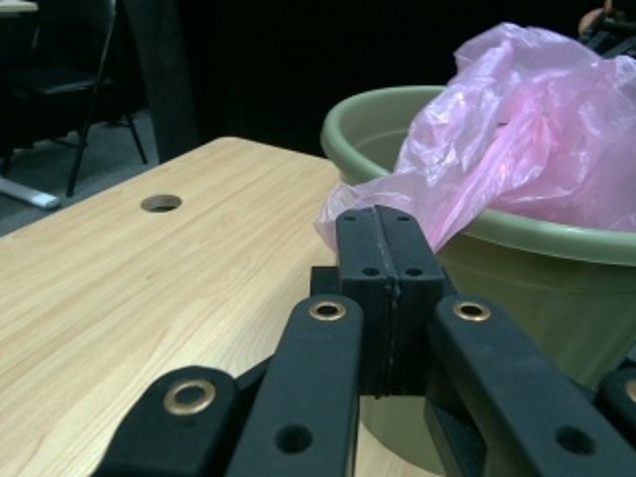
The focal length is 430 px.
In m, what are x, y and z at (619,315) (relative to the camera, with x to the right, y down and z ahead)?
(0.128, 0.032, 0.176)

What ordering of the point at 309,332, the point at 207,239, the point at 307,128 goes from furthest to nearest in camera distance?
the point at 307,128, the point at 207,239, the point at 309,332

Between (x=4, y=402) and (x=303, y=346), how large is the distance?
1.099ft

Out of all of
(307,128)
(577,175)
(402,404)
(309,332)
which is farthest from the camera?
(307,128)

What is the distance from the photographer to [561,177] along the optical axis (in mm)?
167

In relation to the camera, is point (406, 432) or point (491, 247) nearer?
point (491, 247)

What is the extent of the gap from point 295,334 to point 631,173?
0.167 m

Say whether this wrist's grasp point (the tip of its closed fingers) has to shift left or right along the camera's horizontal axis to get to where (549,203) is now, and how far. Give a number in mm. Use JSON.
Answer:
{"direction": "right", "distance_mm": 77}

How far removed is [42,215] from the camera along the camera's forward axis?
5.726ft

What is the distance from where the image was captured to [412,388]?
8.9cm

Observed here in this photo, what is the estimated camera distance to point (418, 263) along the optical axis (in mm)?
87

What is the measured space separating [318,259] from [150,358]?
0.641 ft

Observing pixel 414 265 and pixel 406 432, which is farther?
pixel 406 432

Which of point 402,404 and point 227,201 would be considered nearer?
point 402,404

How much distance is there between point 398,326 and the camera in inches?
3.31

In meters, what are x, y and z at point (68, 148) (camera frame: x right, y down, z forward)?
(-1.298, -0.473, 2.302)

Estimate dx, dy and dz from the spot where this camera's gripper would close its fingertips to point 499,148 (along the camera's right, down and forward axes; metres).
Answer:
(0.053, -0.041, 0.044)

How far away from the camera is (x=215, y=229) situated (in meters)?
0.509

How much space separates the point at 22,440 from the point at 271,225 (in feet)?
1.012

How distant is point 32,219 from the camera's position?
5.636 ft

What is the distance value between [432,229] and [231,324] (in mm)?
278

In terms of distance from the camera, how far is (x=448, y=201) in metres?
0.141

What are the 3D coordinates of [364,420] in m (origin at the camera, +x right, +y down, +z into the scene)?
(0.033, 0.127, 0.298)

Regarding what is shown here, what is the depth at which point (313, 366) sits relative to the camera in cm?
6.1

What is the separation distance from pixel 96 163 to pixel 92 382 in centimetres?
210.6

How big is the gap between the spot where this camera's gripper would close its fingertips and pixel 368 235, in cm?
1.5

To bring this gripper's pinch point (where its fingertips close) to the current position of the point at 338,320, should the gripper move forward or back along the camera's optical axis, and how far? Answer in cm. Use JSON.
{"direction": "back", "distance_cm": 4.1}
